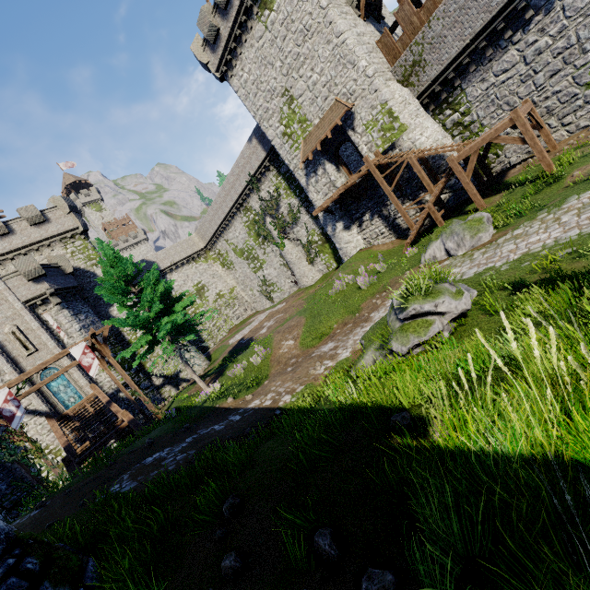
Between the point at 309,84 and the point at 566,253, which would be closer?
the point at 566,253

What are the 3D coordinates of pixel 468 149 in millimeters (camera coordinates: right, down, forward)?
(8491, -7094, 14414)

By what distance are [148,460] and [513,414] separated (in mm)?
10457

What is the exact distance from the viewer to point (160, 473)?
26.5 feet

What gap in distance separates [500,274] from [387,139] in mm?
14927

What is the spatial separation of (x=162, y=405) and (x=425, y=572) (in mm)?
23291

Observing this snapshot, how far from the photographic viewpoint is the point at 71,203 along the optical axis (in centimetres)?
3089

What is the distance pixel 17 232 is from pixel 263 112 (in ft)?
83.4

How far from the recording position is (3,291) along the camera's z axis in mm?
23219

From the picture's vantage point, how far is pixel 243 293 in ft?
157

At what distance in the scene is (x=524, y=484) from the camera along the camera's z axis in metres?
2.33

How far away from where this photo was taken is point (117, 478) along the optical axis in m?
8.96

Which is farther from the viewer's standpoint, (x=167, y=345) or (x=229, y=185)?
(x=229, y=185)

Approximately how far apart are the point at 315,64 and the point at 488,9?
1006cm

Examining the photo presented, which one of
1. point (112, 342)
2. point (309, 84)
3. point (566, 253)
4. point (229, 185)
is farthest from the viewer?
point (229, 185)

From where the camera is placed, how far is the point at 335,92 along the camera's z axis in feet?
67.4

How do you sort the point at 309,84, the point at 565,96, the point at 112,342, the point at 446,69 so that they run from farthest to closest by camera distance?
1. the point at 112,342
2. the point at 309,84
3. the point at 446,69
4. the point at 565,96

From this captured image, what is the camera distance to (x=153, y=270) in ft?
60.1

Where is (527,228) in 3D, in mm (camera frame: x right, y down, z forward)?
(8279, -2377, 10492)

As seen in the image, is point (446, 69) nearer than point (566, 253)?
No

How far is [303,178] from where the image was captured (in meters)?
25.8

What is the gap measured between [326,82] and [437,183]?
34.8 ft

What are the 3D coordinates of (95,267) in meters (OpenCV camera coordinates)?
(-20.72, -2.82, 30.62)
